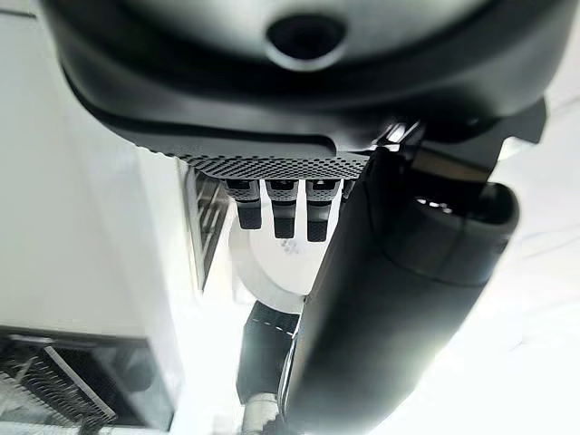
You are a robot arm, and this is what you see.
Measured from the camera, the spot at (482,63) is 2 inches away.
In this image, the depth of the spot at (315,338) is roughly 3 inches.
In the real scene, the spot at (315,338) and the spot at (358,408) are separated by 1 inch, point to point.
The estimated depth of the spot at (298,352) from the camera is 3 inches.
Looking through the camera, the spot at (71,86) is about 2 inches away.
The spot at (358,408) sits 3 inches from the camera.
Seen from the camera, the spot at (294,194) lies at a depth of 6 inches.
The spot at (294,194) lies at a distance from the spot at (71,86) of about 5 inches.
